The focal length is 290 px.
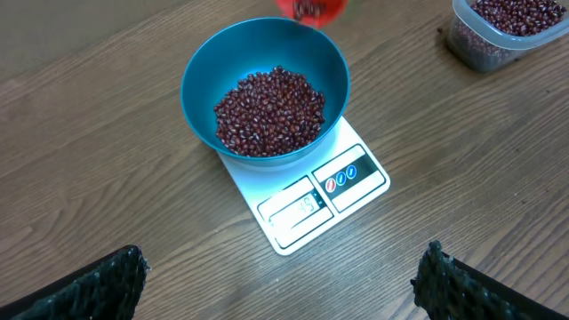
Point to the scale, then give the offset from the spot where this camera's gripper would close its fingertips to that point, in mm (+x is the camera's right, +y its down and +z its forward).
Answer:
(360, 188), offset (85, -3, 231)

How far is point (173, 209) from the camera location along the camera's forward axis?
1.139ft

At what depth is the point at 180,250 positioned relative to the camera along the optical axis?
12.92 inches

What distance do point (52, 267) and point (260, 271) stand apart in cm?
24.3

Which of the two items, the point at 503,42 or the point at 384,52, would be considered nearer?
the point at 503,42

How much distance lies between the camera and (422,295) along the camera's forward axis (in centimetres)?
9.3

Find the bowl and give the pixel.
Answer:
[203,75]

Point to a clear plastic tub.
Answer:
(508, 31)

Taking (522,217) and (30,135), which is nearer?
(522,217)

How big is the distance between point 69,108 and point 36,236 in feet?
0.598

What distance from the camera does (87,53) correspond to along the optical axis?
454 mm

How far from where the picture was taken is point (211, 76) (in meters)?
0.326

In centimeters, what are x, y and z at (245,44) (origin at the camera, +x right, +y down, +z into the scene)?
(-4.6, -13.5, 33.4)

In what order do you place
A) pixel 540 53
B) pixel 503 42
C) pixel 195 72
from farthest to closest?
pixel 540 53 → pixel 503 42 → pixel 195 72

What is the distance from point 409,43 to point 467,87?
103 millimetres

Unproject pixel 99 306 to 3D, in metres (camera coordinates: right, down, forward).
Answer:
(-0.049, 0.038, 0.075)

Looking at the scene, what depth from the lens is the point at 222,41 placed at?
31.7 cm

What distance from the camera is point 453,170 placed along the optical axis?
0.343 m

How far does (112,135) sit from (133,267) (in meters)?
0.364

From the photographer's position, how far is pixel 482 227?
31.7cm
